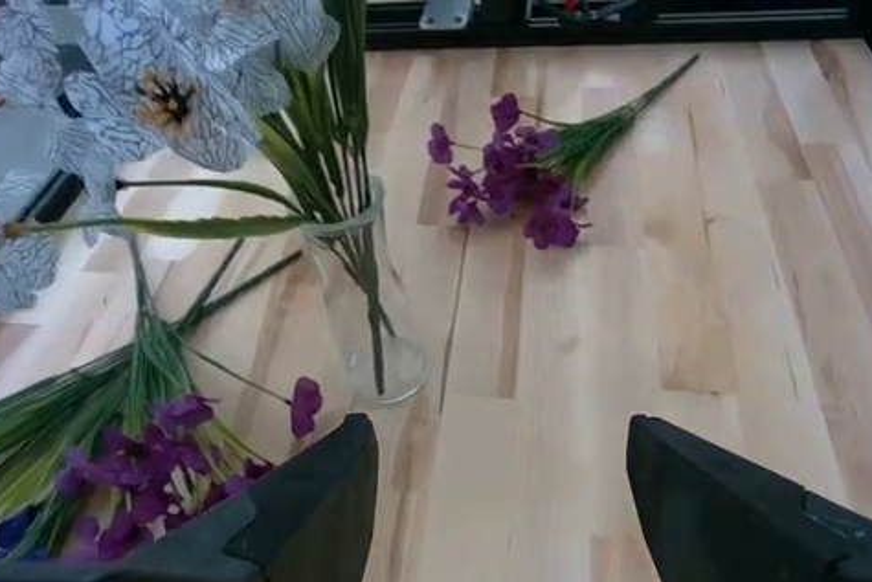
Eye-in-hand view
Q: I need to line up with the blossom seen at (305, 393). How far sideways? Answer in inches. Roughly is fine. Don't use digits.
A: Left four inches.
